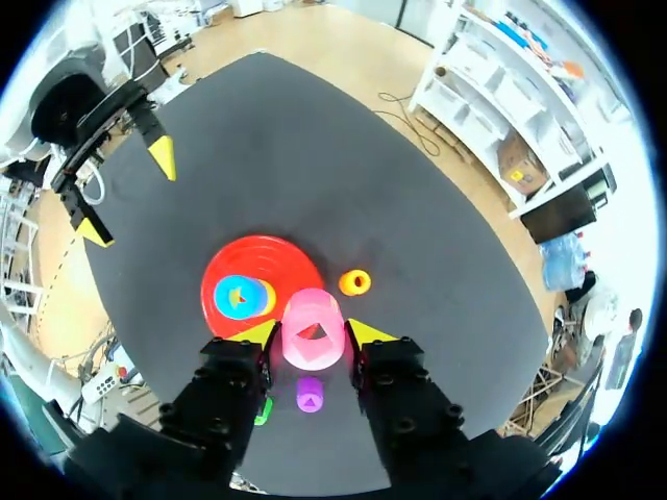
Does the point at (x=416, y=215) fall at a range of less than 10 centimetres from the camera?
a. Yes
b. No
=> b. No
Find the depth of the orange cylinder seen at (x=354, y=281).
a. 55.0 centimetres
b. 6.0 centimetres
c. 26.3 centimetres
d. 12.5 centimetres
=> c. 26.3 centimetres
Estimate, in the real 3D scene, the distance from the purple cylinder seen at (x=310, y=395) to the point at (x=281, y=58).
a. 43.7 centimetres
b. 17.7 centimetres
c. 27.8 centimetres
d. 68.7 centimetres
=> d. 68.7 centimetres
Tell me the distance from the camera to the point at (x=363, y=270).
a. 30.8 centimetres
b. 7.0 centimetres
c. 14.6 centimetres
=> a. 30.8 centimetres
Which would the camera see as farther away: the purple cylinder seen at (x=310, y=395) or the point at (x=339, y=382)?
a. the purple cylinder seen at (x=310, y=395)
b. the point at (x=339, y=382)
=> b. the point at (x=339, y=382)
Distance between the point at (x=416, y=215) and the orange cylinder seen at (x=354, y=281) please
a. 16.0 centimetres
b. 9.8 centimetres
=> a. 16.0 centimetres
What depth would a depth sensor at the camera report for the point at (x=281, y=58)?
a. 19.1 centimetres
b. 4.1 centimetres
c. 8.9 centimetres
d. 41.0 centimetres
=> d. 41.0 centimetres
